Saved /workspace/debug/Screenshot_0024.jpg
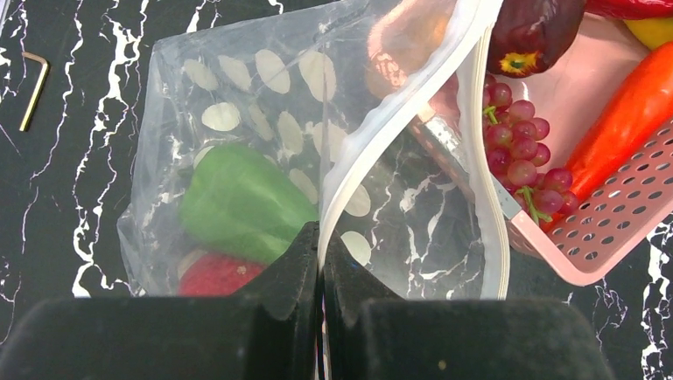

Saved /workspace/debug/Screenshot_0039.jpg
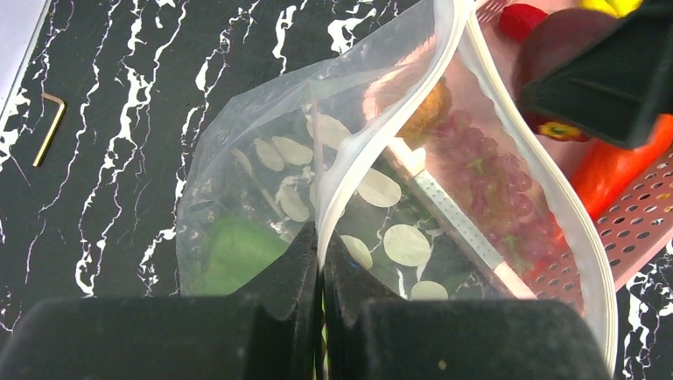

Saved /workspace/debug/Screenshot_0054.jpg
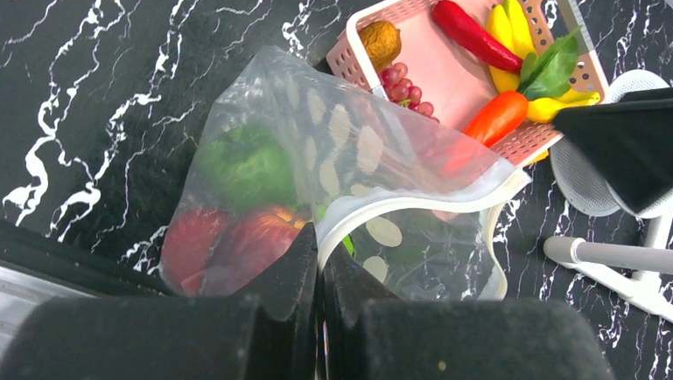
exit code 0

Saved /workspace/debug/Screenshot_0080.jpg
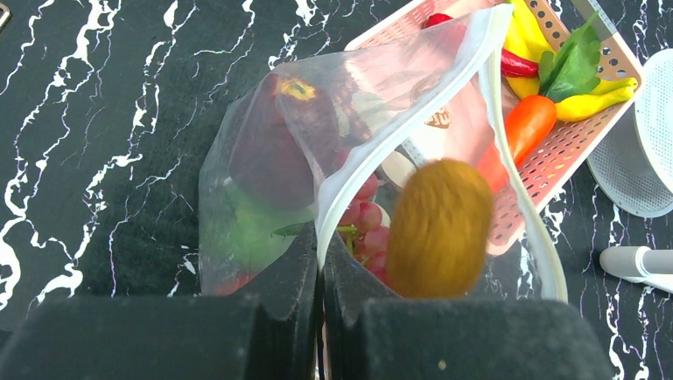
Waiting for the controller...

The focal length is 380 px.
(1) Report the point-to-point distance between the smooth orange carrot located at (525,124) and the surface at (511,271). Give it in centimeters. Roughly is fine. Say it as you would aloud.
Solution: sixteen centimetres
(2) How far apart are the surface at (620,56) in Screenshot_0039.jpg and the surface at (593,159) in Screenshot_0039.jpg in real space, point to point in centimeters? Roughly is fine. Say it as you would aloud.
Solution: fifteen centimetres
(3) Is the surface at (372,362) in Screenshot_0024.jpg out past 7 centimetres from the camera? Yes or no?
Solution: no
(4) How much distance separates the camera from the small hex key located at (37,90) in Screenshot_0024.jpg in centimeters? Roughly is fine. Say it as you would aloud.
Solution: twenty-nine centimetres
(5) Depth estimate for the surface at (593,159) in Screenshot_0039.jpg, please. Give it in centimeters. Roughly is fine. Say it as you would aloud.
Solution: thirty-one centimetres
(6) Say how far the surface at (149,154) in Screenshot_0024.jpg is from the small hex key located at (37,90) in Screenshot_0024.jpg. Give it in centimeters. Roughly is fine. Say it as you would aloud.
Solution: ten centimetres
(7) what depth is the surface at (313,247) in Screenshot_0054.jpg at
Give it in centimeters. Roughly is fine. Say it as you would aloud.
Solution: twelve centimetres
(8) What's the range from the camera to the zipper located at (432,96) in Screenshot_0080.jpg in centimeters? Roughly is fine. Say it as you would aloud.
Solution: eleven centimetres
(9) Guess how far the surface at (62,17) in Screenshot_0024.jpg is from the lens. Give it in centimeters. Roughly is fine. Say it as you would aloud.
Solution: thirty centimetres
